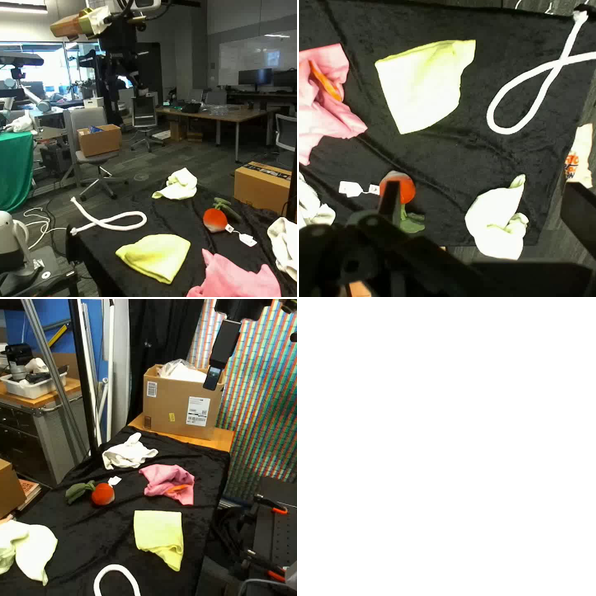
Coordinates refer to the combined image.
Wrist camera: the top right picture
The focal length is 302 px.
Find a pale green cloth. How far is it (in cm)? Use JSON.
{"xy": [498, 218], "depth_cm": 78.2}
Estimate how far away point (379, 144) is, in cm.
68.0
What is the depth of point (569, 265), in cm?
9.5
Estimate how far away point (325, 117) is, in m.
0.583
